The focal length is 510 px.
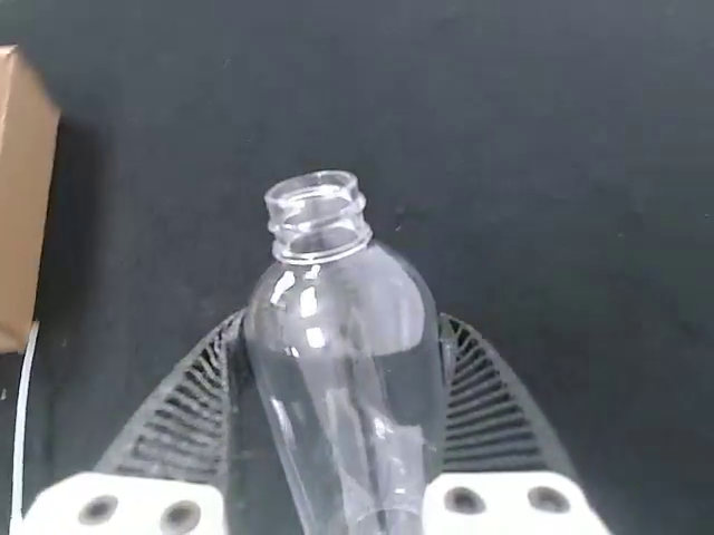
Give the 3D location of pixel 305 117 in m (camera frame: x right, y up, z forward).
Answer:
(-0.028, 0.087, 0.304)

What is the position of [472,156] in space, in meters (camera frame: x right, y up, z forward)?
(0.069, 0.060, 0.288)

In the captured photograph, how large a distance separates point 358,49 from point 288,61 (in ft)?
0.15

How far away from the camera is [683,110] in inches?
11.68

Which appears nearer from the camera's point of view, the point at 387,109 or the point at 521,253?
the point at 521,253

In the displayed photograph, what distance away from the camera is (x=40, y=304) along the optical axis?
0.846 ft

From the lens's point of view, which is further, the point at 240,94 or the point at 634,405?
the point at 240,94

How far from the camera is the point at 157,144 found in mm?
299

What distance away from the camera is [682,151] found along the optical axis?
284 mm

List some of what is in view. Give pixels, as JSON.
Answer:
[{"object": "clear bottle", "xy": [336, 367]}]

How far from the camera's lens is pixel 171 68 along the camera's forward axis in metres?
0.33

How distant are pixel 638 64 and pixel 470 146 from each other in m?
0.12

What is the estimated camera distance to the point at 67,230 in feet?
0.91

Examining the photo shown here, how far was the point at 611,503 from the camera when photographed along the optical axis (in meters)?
0.21

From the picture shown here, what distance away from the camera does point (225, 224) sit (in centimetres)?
27.4

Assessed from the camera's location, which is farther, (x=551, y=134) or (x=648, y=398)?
(x=551, y=134)

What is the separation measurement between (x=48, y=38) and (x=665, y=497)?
17.26 inches

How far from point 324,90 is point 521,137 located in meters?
0.12
